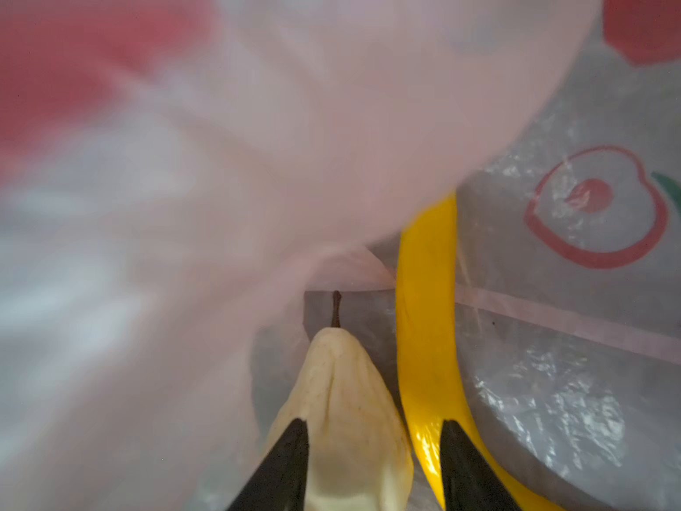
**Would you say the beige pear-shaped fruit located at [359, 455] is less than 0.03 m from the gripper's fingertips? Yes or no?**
Yes.

